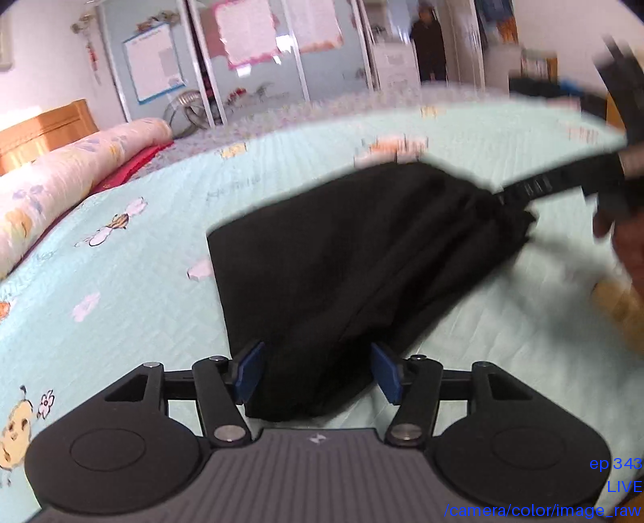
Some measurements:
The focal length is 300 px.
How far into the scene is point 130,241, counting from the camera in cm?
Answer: 41.4 centimetres.
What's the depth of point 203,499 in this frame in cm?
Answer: 3.9 centimetres.
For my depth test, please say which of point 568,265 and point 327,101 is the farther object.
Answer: Point 327,101.
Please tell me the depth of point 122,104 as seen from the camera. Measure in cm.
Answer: 176.8 centimetres.
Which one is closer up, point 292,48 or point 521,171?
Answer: Point 521,171.
